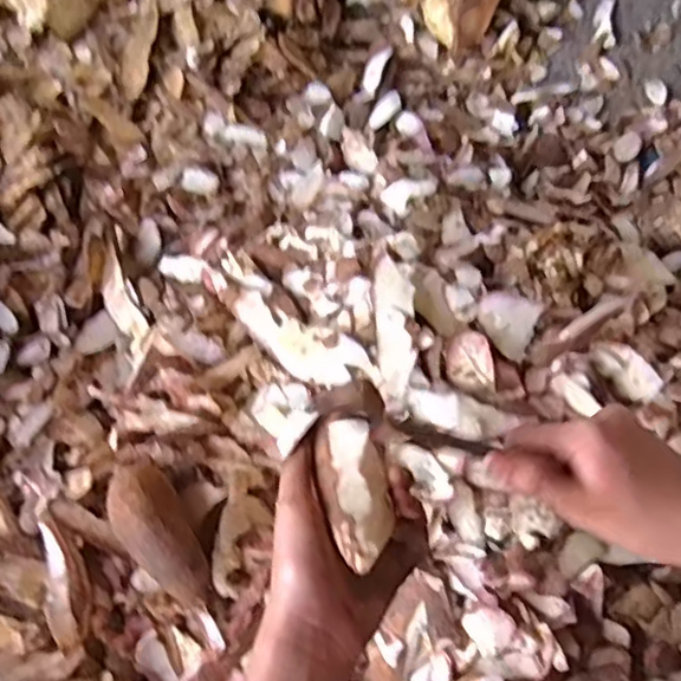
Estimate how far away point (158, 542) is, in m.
0.523
